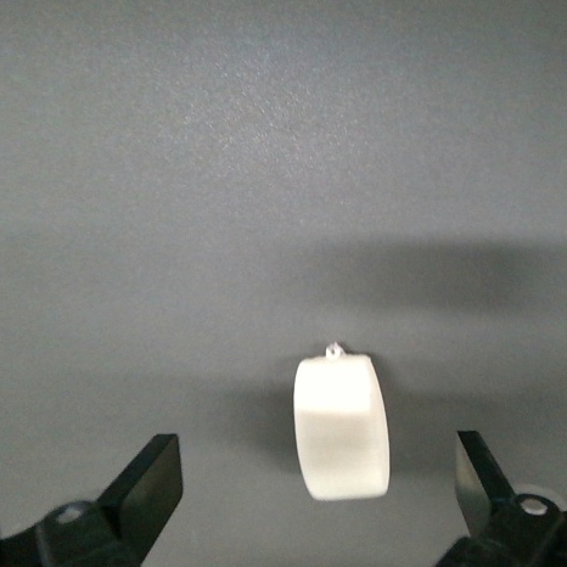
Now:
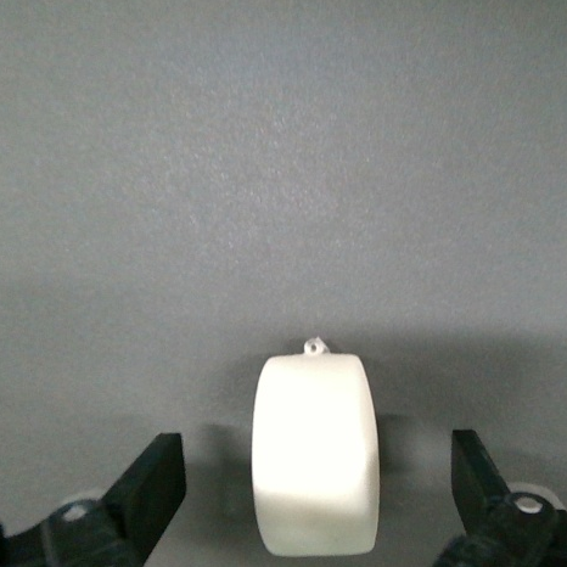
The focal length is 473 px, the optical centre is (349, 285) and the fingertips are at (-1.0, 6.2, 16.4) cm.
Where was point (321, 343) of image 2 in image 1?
[339, 348]
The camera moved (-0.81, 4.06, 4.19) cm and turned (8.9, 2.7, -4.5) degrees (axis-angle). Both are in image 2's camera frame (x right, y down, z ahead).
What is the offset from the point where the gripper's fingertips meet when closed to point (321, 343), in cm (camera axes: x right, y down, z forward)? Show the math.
Match in image 1: (339, 348)
Lens distortion: small
Without the rotation = (339, 348) rotated by (-8.9, -2.7, 4.5) degrees = (308, 423)
Shift in y = 423 − 343 = 80 px
Pixels from centre = 423 − 285 = 138 px
Depth = (focal length × move down − pixels from centre × move ahead) / shift = (473 × 4.06 − 138 × 4.19) / 80 = (1920.38 − 578.22) / 80 = 1342.16 / 80 = 16.8 cm
Right of the camera = (x − centre x) × depth / focal length = (321 − 349) × 16.8 / 473 = -1.0 cm
Down from the camera = (y − centre y) × depth / focal length = (343 − 285) × 16.8 / 473 = 2.1 cm
Offset = (right, down, depth) − fingertips = (-1.0, 2.1, 16.8) − (-1.0, 6.2, 16.4) = (0.0, -4.1, 0.4) cm
Between the fingers? no
